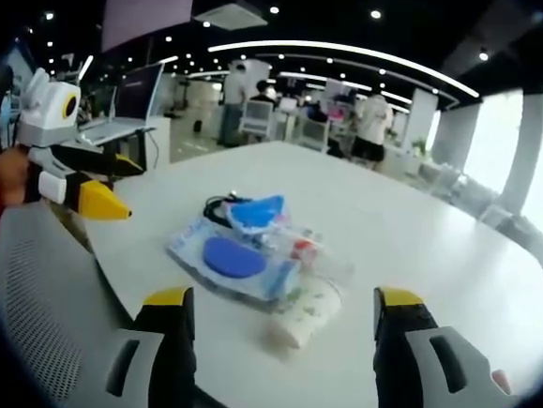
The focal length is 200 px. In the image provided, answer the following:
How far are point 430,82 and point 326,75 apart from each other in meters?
2.962

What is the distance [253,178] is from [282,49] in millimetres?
5361

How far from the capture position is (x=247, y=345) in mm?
195

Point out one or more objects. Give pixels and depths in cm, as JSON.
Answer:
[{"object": "paper cup", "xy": [303, 318], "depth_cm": 18.7}, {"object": "blue packet", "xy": [223, 261], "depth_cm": 30.1}]

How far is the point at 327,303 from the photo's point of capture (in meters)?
0.204

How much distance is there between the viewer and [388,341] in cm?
5.8

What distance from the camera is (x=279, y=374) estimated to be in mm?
164

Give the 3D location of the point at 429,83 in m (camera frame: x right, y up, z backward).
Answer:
(4.048, 3.142, -3.190)

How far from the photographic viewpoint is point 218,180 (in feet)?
1.961

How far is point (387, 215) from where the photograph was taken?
561 mm

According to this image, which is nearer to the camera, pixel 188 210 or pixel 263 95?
pixel 188 210

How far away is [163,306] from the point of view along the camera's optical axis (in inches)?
3.16

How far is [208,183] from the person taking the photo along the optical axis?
571mm

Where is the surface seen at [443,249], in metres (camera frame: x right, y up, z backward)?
(0.509, -0.139, -0.418)

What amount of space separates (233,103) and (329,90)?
5.625 ft

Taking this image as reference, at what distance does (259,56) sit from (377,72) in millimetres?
3396

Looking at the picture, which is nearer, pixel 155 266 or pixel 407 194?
pixel 155 266

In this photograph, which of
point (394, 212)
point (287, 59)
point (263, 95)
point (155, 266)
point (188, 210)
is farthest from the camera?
point (287, 59)
